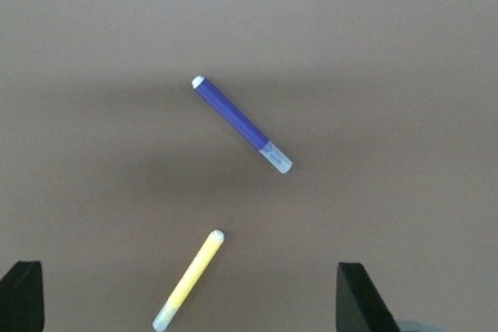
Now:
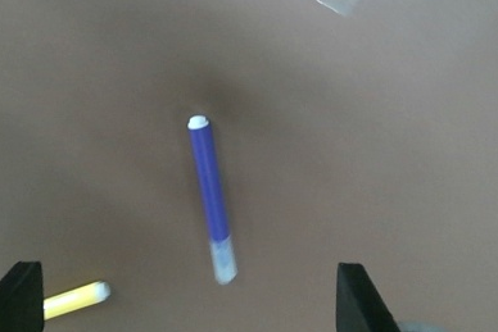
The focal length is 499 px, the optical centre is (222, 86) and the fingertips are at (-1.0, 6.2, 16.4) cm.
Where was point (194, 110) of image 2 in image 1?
[191, 76]
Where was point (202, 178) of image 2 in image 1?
[223, 113]
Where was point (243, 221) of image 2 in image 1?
[269, 123]
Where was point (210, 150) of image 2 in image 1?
[216, 93]
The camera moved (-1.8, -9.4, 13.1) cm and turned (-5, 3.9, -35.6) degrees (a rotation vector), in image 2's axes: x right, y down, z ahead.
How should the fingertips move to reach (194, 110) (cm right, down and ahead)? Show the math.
Same point in image 1: (191, 76)
Lens distortion: small
Corrected for the turn = (191, 76) rotated by (5, -3.9, 35.6) degrees = (184, 8)
Parallax in y = 8 − 110 = -102 px
Pixels from centre = 8 − 86 = -78 px
Depth = (focal length × move down − pixels from centre × move ahead) / parallax = (499 × (-9.4) − (-78) × 13.1) / (-102) = (-4690.6 − (-1021.8)) / (-102) = -3668.8 / (-102) = 36.0 cm
Right of the camera = (x − centre x) × depth / focal length = (194 − 222) × 36.0 / 499 = -2.0 cm
Down from the camera = (y − centre y) × depth / focal length = (110 − 86) × 36.0 / 499 = 1.7 cm
Offset = (right, down, depth) − fingertips = (-2.0, 1.7, 36.0) − (-1.0, 6.2, 16.4) = (-1.0, -4.5, 19.6) cm
Would the fingertips close on that exact spot? no
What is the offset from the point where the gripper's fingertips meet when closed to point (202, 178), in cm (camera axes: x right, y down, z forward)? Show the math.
Same point in image 1: (223, 113)
Lens distortion: small
Corrected for the turn = (223, 113) rotated by (5, -3.9, 35.6) degrees = (188, 57)
Parallax in y = 57 − 178 = -121 px
Pixels from centre = 57 − 86 = -29 px
Depth = (focal length × move down − pixels from centre × move ahead) / parallax = (499 × (-9.4) − (-29) × 13.1) / (-121) = (-4690.6 − (-379.9)) / (-121) = -4310.7 / (-121) = 35.6 cm
Right of the camera = (x − centre x) × depth / focal length = (202 − 222) × 35.6 / 499 = -1.4 cm
Down from the camera = (y − centre y) × depth / focal length = (178 − 86) × 35.6 / 499 = 6.6 cm
Offset = (right, down, depth) − fingertips = (-1.4, 6.6, 35.6) − (-1.0, 6.2, 16.4) = (-0.4, 0.4, 19.2) cm
Would the fingertips close on that exact spot? no
